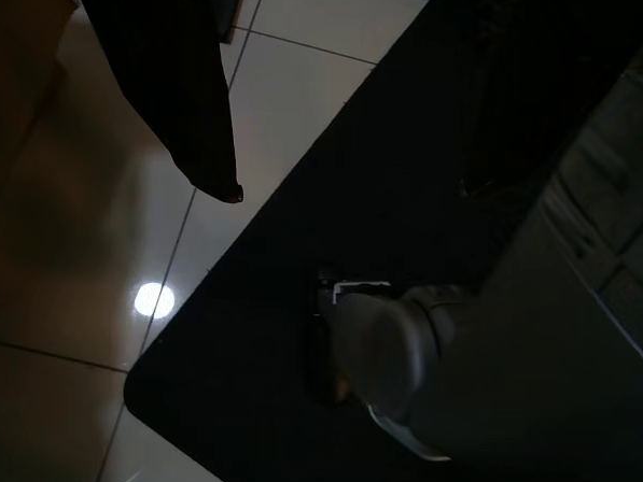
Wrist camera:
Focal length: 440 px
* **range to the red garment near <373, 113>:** Red garment not found
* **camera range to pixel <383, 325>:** 28 cm
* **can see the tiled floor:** Yes
